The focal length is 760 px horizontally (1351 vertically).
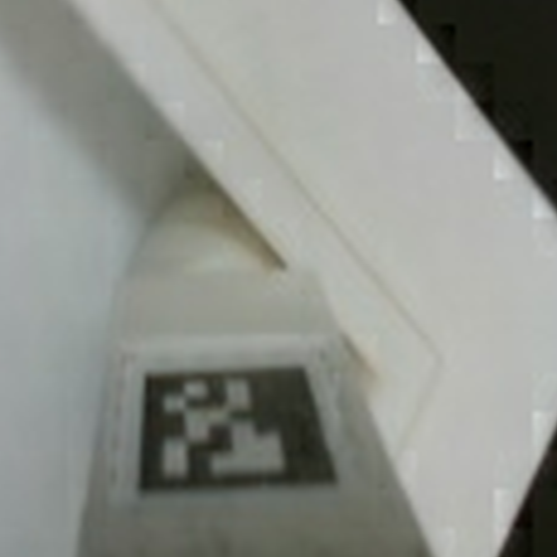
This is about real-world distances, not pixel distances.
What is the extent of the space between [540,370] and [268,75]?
5.3cm

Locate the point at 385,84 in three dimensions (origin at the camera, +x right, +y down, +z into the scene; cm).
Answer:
(1.6, -1.6, 11.8)

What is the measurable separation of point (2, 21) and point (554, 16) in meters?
0.10

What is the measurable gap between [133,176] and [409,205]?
0.05m

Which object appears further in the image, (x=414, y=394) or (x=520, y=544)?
(x=520, y=544)

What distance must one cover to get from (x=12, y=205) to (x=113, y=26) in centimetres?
3.9

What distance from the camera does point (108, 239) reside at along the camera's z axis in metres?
0.14

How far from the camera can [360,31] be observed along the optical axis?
11.6 cm

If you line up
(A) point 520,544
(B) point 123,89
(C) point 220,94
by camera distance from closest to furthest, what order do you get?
1. (C) point 220,94
2. (B) point 123,89
3. (A) point 520,544

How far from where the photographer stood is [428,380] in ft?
0.42

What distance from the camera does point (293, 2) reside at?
0.11 m

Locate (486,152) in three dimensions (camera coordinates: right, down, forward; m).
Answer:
(0.032, -0.011, 0.123)

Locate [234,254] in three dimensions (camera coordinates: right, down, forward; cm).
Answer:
(-0.7, -0.2, 12.2)

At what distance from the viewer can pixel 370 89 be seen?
0.12m

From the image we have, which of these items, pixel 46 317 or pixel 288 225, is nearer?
pixel 288 225

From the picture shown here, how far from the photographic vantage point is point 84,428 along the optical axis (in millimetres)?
145

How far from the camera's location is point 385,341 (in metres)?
0.12

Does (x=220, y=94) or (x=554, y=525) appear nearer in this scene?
(x=220, y=94)

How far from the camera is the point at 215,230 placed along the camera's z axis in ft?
0.41

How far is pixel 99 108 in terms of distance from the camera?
13.6 cm

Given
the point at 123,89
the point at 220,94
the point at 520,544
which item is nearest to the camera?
the point at 220,94

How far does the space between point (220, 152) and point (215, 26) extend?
1.1 centimetres
